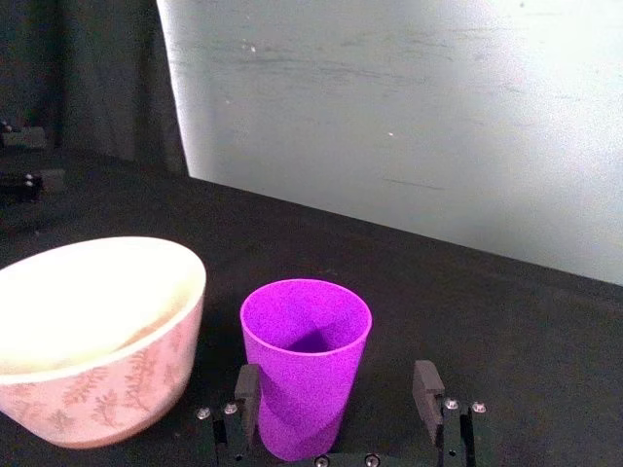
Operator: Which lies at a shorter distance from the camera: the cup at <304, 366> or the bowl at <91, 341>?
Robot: cup
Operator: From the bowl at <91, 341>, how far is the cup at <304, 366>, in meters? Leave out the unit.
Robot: 0.18
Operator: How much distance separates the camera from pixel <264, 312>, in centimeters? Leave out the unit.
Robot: 21
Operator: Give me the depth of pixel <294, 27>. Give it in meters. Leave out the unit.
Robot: 0.74
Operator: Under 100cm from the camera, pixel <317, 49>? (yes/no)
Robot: yes
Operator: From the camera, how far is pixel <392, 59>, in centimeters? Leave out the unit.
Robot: 67
